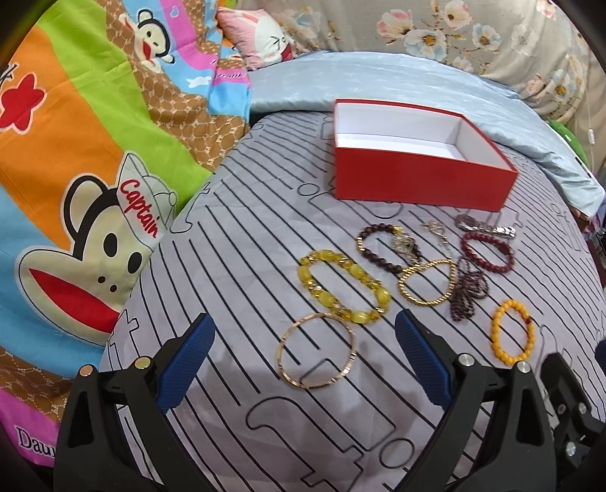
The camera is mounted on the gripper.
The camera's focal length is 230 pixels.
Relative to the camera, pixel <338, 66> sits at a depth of 25.8 inches.
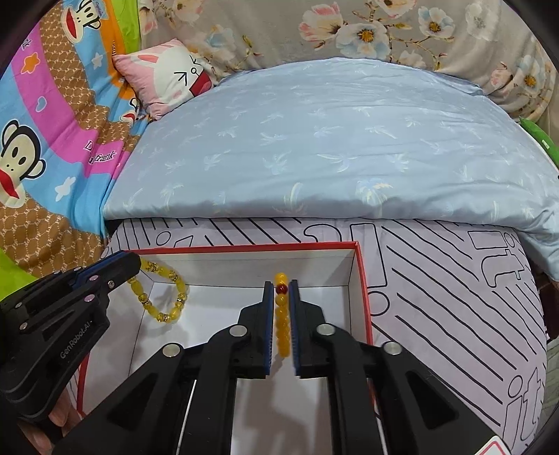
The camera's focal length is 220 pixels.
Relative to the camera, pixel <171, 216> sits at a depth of 10.9 inches.
